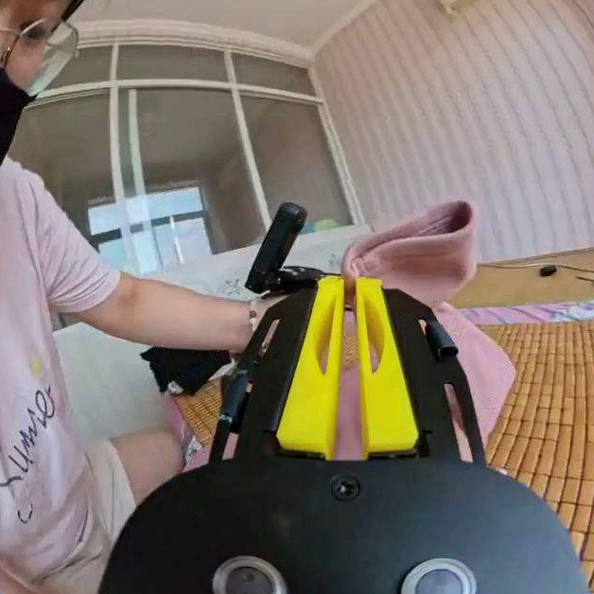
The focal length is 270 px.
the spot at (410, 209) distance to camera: 7.5 ft
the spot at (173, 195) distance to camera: 6.3 ft
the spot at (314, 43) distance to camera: 7.6 ft
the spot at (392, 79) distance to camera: 6.5 ft
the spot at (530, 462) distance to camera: 1.0 ft
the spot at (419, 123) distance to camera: 6.4 ft
